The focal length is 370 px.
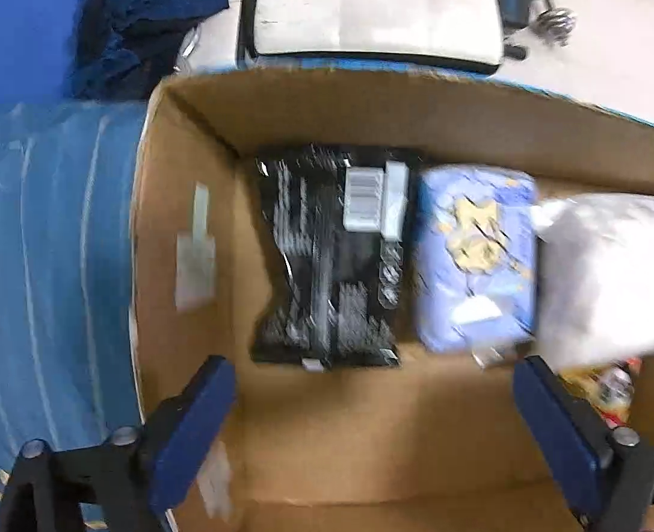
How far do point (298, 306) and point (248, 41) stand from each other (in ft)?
1.661

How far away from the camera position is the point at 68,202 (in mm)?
209

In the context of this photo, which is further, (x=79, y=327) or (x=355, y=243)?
(x=79, y=327)

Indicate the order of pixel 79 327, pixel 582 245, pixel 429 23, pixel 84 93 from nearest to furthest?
1. pixel 582 245
2. pixel 79 327
3. pixel 84 93
4. pixel 429 23

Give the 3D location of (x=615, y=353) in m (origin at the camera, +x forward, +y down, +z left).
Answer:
(0.165, 0.055, -0.167)

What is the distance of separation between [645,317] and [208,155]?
25.6 centimetres

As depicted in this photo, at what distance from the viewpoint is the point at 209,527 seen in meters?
0.151

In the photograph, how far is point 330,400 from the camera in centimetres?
22.0

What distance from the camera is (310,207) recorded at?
18.5cm

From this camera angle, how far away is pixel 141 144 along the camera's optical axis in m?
0.106

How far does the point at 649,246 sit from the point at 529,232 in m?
0.083

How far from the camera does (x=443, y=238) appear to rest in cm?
16.8

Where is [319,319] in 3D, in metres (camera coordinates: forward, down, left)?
(0.192, 0.028, 0.004)

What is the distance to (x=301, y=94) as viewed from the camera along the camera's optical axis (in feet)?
0.398

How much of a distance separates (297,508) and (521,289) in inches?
8.23

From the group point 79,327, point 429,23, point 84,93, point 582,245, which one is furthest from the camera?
point 429,23

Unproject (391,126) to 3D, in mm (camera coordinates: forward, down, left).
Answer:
(149, -60, -27)

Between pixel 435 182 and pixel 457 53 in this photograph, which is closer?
pixel 435 182

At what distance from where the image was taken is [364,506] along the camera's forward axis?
0.222 m

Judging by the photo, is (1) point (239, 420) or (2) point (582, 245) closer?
(2) point (582, 245)

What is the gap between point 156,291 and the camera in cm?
12.7

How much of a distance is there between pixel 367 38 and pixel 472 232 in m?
0.469

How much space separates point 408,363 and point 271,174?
136mm
